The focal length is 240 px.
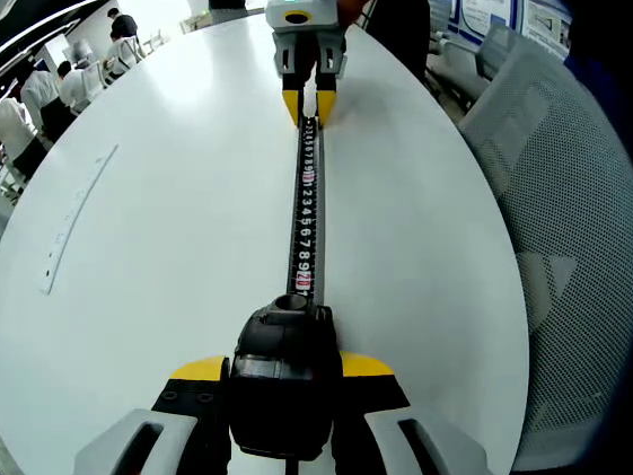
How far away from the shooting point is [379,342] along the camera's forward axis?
0.155 meters

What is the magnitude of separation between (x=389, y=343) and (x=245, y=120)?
315mm

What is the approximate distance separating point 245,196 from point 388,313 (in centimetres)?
16.7

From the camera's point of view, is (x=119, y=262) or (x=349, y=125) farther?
(x=349, y=125)

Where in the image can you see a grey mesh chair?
[569, 247]

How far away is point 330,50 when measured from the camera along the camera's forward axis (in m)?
0.216

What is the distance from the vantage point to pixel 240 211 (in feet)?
0.711

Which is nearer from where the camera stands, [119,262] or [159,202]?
[119,262]

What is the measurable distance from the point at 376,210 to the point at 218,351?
0.175m

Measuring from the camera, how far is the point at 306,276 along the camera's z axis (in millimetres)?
182

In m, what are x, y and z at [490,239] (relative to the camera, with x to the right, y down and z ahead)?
(0.166, 0.002, 0.184)

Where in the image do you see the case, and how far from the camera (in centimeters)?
(286, 377), 7.7 centimeters

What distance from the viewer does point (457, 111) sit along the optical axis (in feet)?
4.145

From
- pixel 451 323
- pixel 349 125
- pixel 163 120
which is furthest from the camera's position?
pixel 163 120

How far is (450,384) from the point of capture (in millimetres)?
133

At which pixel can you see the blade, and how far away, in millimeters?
[307,208], 213 millimeters

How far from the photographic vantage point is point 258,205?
0.717 feet

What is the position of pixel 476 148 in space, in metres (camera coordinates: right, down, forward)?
(0.227, -0.122, 0.263)

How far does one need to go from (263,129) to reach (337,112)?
10.0 centimetres

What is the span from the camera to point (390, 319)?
0.531 ft
